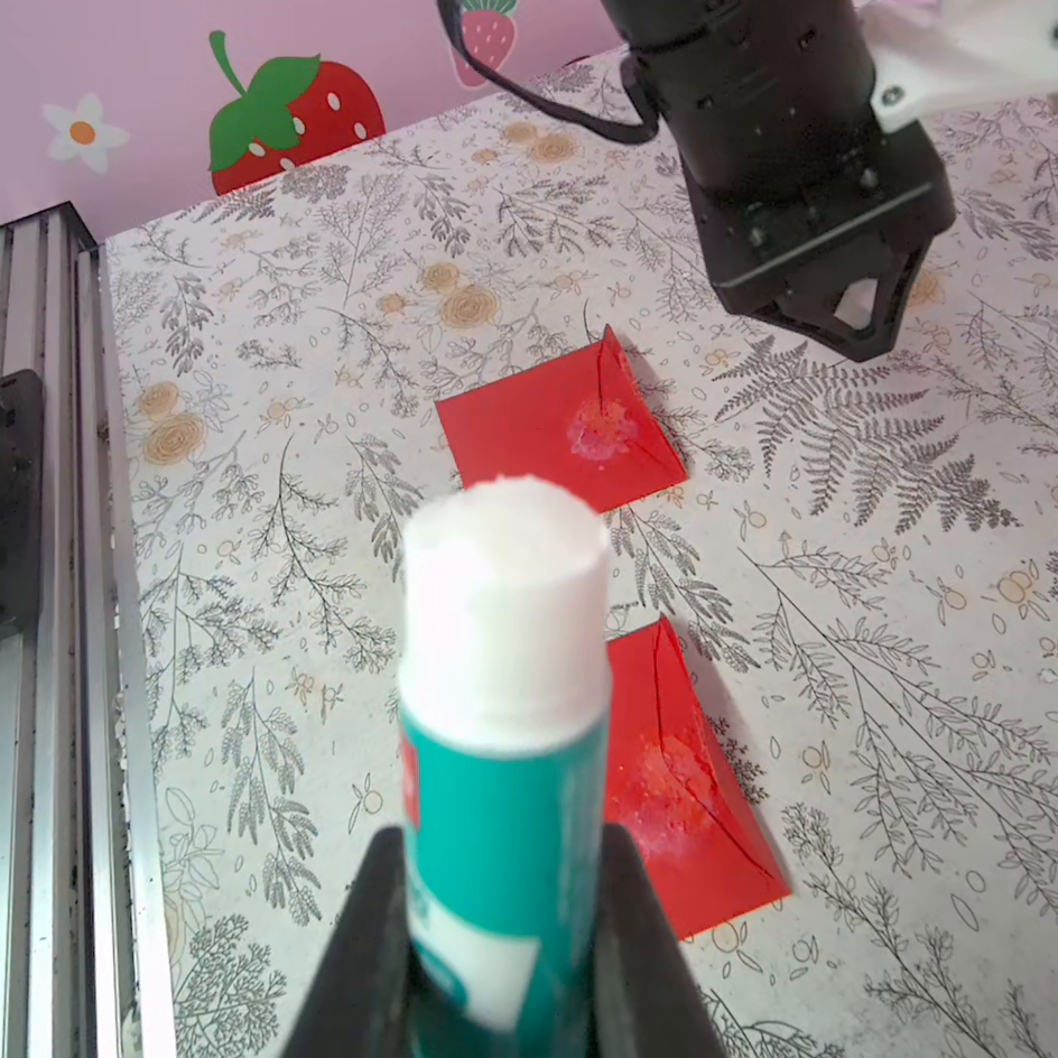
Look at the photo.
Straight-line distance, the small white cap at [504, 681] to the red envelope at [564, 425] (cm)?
37.3 cm
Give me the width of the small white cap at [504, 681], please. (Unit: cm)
1.7 cm
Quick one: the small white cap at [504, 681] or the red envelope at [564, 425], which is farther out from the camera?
the red envelope
